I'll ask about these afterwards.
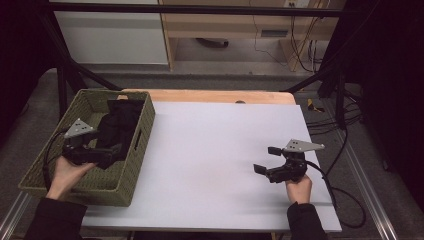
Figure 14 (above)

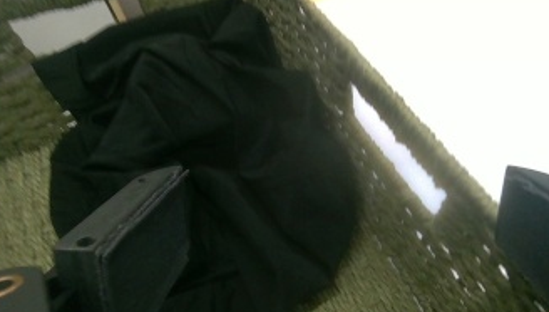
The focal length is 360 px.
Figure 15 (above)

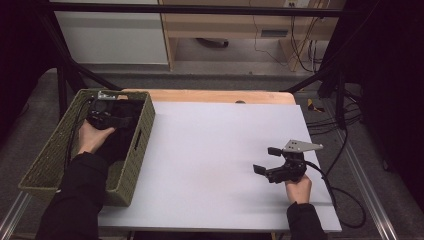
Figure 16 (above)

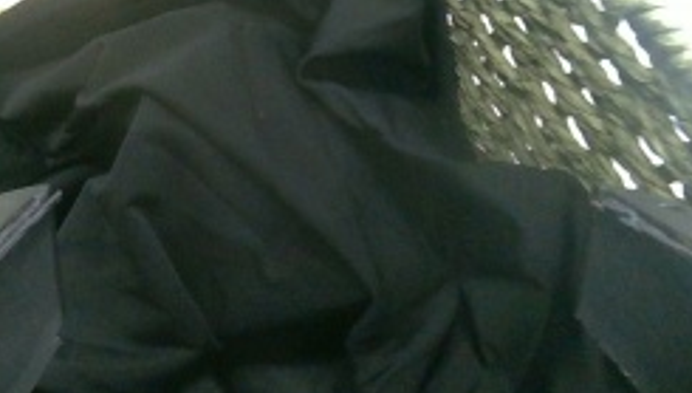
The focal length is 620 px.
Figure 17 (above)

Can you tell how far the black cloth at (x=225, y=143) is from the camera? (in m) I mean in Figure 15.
0.236
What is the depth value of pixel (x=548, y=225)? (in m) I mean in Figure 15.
0.073
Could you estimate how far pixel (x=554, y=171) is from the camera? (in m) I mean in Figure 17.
0.158
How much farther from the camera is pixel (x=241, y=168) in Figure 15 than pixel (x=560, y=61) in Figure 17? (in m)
0.086
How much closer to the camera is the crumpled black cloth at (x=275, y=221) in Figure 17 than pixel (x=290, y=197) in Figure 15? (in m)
0.076
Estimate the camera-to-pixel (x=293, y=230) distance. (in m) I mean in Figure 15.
0.219
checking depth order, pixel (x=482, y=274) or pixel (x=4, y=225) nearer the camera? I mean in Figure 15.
pixel (x=482, y=274)
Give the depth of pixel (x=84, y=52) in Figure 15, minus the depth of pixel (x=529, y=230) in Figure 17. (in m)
0.111
